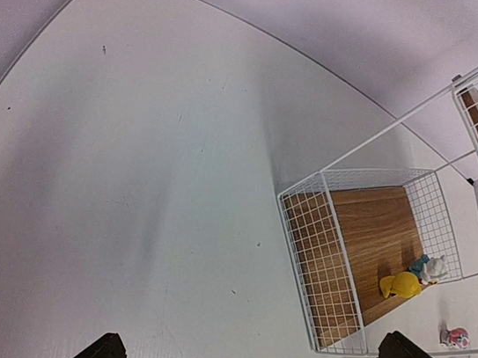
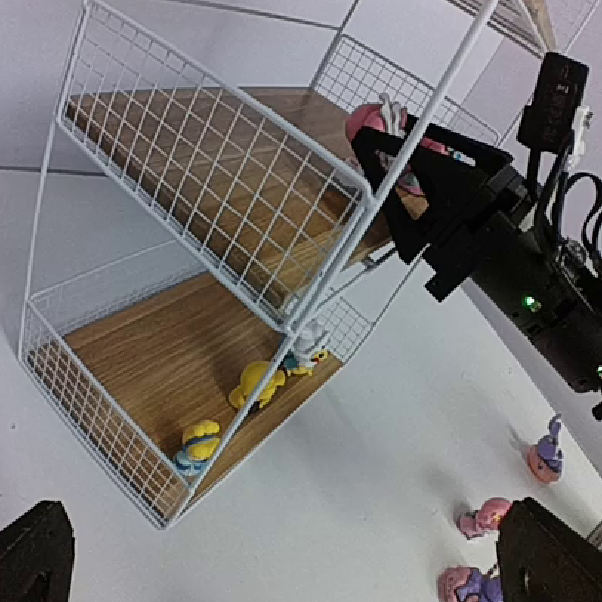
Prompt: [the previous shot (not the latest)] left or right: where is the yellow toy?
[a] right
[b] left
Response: a

